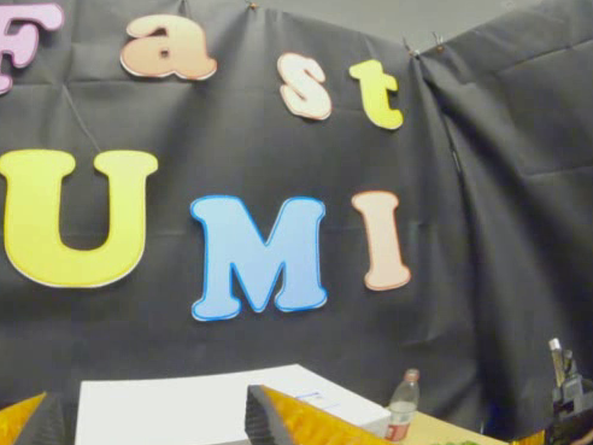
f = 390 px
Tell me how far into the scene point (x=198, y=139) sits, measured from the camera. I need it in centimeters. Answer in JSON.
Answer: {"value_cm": 89.1}
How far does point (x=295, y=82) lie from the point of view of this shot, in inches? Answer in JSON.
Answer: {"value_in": 42.3}
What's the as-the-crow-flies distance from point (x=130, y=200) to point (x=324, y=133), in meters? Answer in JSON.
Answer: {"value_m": 0.600}
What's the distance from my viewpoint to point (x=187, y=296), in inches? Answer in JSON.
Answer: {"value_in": 31.8}
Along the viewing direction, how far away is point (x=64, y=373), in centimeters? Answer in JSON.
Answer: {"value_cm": 62.3}
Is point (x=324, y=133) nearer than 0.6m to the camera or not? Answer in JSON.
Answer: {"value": false}
